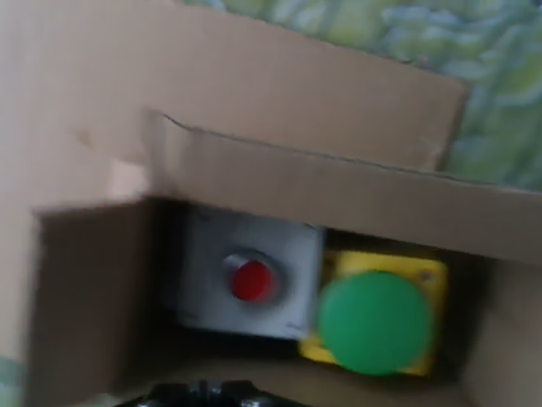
Which way would a fan aimed from the red button @ (252, 280) at the green button @ (373, 313) push the air, left or right as seen by the camera?
Right
If a finger tracing straight across the picture must touch the red button @ (252, 280) before the green button @ (373, 313), does it start from the left or right?
Left
